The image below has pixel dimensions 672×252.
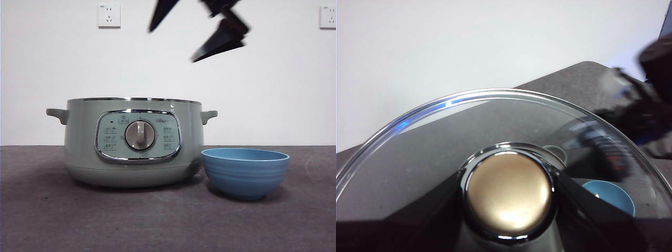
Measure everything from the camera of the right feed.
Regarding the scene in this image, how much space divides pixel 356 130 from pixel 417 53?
1.024ft

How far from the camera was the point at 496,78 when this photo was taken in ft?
3.140

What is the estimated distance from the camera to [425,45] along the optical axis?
73.5cm

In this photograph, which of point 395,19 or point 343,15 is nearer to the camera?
point 343,15

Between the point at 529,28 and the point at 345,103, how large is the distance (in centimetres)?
66.8

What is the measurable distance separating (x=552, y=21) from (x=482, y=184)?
97.8 centimetres

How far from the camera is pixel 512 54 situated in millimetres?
938

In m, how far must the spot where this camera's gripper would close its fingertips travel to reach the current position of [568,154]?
0.097

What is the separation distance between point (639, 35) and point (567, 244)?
1.548 meters

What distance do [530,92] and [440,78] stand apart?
2.265ft

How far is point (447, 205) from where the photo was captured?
96 mm

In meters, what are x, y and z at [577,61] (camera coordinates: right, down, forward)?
(0.343, -0.318, 1.174)

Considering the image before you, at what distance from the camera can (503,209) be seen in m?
0.094

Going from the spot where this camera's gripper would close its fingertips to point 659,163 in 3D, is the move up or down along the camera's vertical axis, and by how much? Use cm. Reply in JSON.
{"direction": "down", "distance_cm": 7.2}

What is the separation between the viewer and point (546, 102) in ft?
0.640

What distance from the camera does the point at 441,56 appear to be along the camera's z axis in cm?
78.4

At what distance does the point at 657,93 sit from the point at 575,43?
875mm

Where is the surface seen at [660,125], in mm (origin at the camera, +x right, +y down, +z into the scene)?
(194, -1, 305)

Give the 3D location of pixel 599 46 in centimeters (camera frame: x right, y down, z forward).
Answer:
(46.2, -40.1, 120.3)

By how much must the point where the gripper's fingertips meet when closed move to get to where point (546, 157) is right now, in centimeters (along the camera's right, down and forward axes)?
(3.5, -0.1, 9.6)

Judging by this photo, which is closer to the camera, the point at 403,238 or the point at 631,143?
the point at 403,238

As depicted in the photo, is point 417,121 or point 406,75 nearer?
point 417,121

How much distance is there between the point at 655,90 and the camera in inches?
11.92

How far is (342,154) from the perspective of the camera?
0.759 metres

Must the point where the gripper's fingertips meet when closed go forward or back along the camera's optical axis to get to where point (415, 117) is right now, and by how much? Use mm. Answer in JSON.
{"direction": "forward", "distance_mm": 55}

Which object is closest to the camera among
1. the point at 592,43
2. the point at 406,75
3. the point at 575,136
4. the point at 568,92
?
the point at 575,136

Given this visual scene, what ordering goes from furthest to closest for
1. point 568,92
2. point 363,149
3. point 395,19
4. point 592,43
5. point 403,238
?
1. point 592,43
2. point 568,92
3. point 395,19
4. point 363,149
5. point 403,238
